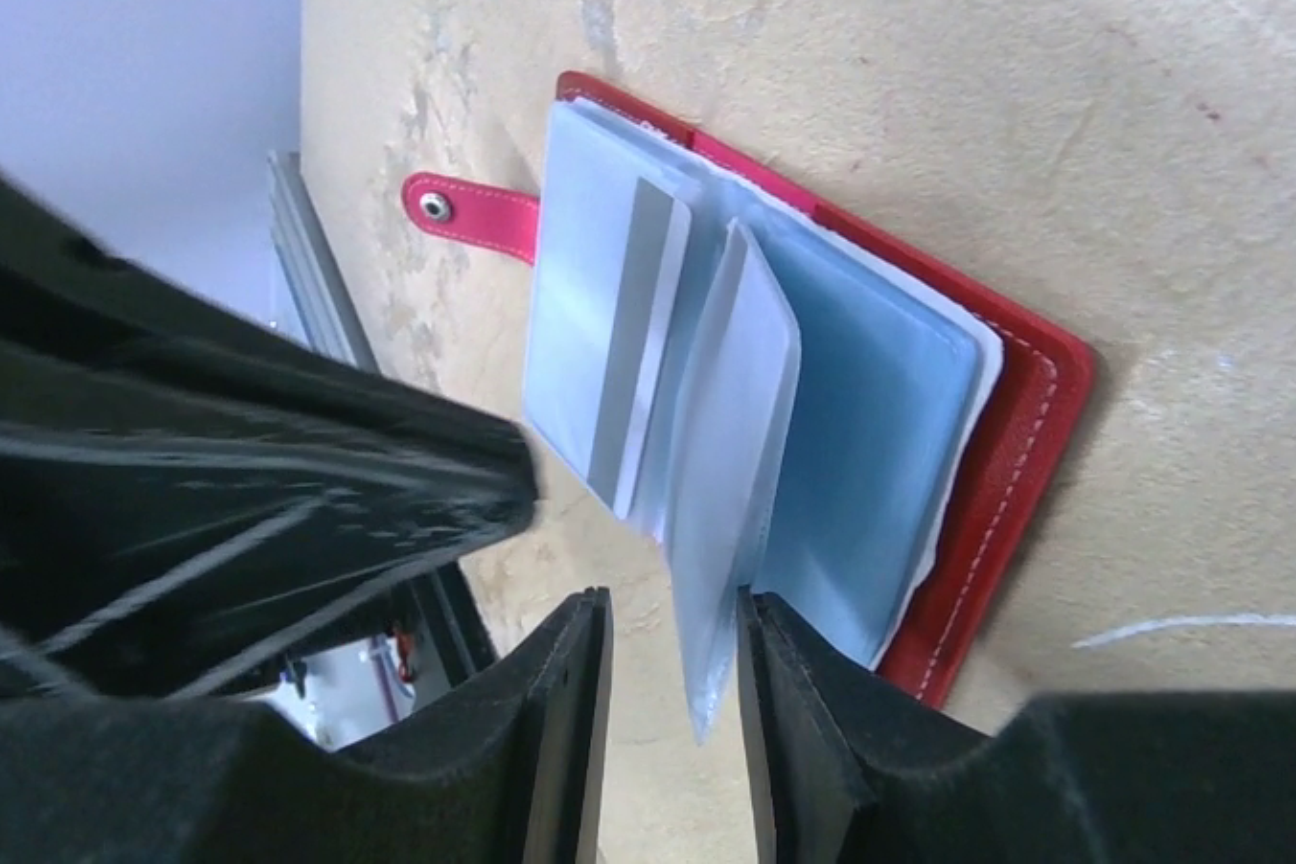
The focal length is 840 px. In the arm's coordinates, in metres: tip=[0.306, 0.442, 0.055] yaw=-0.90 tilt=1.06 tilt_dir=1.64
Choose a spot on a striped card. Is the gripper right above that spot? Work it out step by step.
Striped card: at (622, 338)
Where the gripper would land: (728, 546)
Error right in the image ~ -0.061 m
Error up in the image ~ 0.028 m
Image right, in the arm's axes = (cos(yaw), sin(yaw)) = (cos(-0.90), sin(-0.90)) = (0.622, -0.783)
Image up, in the arm's axes = (-sin(yaw), cos(yaw)) = (0.783, 0.622)
Move = error right * image right + error up * image up = -0.061 * (0.622, -0.783) + 0.028 * (0.783, 0.622) = (-0.016, 0.065) m
Goal = tip + move = (0.306, 0.442) + (-0.016, 0.065) = (0.290, 0.507) m
Distance to move = sqrt((-0.016)**2 + 0.065**2) = 0.067 m
Lined up (within 0.02 m)? 0.067 >= 0.02, so no
